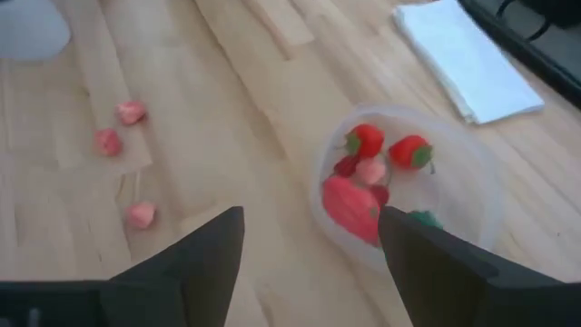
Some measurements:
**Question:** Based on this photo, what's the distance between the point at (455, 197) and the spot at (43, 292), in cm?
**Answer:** Around 35.5 cm.

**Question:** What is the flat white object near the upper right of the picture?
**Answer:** A folded white cloth or napkin

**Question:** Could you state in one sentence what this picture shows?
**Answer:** The picture shows a gripper above a wooden surface, with a translucent container of red and green items and a few small reddish pieces lying outside it.

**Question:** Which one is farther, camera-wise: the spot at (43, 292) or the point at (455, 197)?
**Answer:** The point at (455, 197) is more distant.

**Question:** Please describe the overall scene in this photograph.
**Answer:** A light wooden surface holds a translucent container with red and green items in it, some of which resemble strawberries. Three small pinkish-red pieces lie on the wood to the left, and a folded white cloth or napkin rests at the upper right. The dark fingers of a gripper are visible along the bottom edge.

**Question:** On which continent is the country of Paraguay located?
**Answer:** Paraguay is located in South America.

